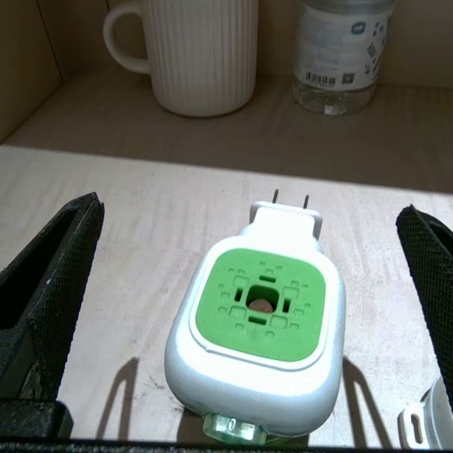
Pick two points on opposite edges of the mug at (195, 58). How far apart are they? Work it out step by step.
Actual size ≈ 12.2 cm
Edges: (114, 58), (256, 58)
Size in the image = 256 - 114 = 142 px
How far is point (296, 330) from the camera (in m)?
0.11
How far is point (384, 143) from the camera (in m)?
0.31
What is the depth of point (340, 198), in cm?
27.0
